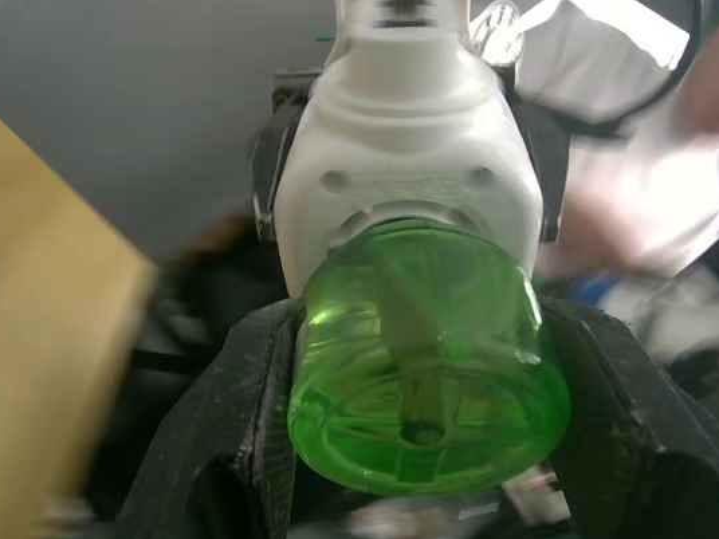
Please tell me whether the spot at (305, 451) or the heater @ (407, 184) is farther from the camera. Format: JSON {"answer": "heater @ (407, 184)"}
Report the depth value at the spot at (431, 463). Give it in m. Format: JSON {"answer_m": 0.080}
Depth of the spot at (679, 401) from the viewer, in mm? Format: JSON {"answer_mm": 66}
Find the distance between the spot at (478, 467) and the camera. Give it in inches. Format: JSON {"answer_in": 3.2}
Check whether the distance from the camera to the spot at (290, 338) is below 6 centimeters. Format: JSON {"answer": false}
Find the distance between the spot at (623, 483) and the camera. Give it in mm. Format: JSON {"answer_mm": 63}
